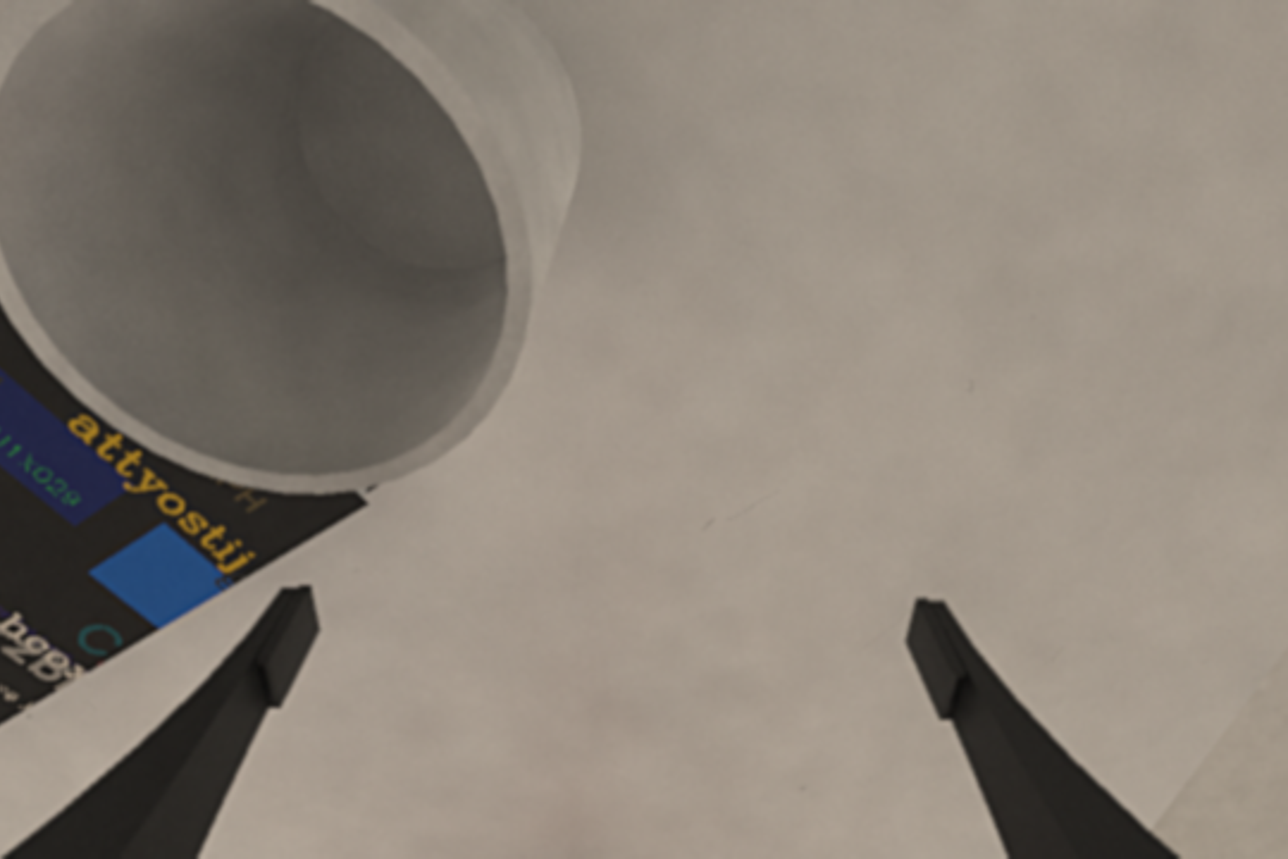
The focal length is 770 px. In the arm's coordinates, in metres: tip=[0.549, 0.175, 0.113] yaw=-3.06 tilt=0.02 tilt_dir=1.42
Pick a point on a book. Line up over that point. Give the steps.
Book: pixel (8, 468)
Going straight down, the gripper lands at: (622, 361)
Gap right in the image ≈ -0.166 m
Gap up in the image ≈ -0.033 m
Image right, in the arm's axes = (cos(yaw), sin(yaw)) = (cos(-3.06), sin(-3.06)) = (-0.997, -0.082)
Image up, in the arm's axes = (-sin(yaw), cos(yaw)) = (0.082, -0.997)
Move = gap right × image right + gap up × image up = -0.166 × (-0.997, -0.082) + (-0.033) × (0.082, -0.997) = (0.163, 0.047) m
New position = tip + move = (0.549, 0.175) + (0.163, 0.047) = (0.712, 0.222) m
Distance to move = √(0.163² + 0.047²) = 0.170 m
Lined up already (within 0.02 m)? 0.170 ≥ 0.02, so no
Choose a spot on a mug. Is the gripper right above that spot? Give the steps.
Mug: pixel (273, 218)
Going straight down, the gripper lands at: (622, 361)
Gap right in the image ≈ -0.072 m
Gap up in the image ≈ 0.043 m
Image right, in the arm's axes = (cos(yaw), sin(yaw)) = (cos(-3.06), sin(-3.06)) = (-0.997, -0.082)
Image up, in the arm's axes = (-sin(yaw), cos(yaw)) = (0.082, -0.997)
Move = gap right × image right + gap up × image up = -0.072 × (-0.997, -0.082) + 0.043 × (0.082, -0.997) = (0.075, -0.037) m
New position = tip + move = (0.549, 0.175) + (0.075, -0.037) = (0.624, 0.138) m
Distance to move = √(0.075² + (-0.037)²) = 0.084 m
Lined up (within 0.02 m)? 0.084 ≥ 0.02, so no
